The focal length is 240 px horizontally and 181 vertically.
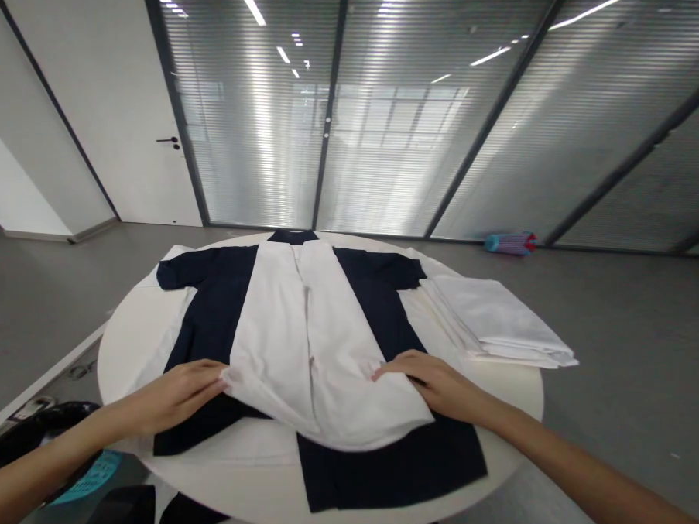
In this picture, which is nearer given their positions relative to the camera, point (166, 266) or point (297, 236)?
point (166, 266)

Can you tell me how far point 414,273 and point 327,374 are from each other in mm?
397

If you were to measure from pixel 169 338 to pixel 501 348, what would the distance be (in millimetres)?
537

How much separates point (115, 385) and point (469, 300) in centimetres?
60.3

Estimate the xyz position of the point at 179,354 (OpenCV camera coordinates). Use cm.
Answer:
(-27.0, 19.8, 34.1)

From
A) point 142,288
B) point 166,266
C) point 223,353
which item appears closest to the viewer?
point 223,353

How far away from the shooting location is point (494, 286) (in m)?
0.585

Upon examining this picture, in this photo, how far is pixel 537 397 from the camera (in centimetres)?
41.7

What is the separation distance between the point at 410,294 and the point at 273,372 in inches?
14.37

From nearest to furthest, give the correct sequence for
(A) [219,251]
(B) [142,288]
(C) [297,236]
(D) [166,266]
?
(B) [142,288], (D) [166,266], (A) [219,251], (C) [297,236]

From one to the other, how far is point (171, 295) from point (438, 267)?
67.2cm

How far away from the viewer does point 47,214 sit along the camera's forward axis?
152.1cm

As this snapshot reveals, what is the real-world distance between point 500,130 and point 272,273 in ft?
10.190

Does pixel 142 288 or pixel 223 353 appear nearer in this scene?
pixel 223 353

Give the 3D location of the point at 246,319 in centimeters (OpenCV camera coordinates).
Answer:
(-19.1, 14.4, 42.9)

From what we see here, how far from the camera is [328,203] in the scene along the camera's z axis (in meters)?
4.580

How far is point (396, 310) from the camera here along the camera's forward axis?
1.775 ft

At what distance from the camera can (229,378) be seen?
24.8 cm

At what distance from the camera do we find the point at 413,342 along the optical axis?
18.67 inches

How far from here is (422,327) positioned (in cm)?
50.5

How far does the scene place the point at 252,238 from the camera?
70.1cm

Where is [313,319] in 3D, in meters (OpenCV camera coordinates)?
(-0.067, 0.140, 0.446)
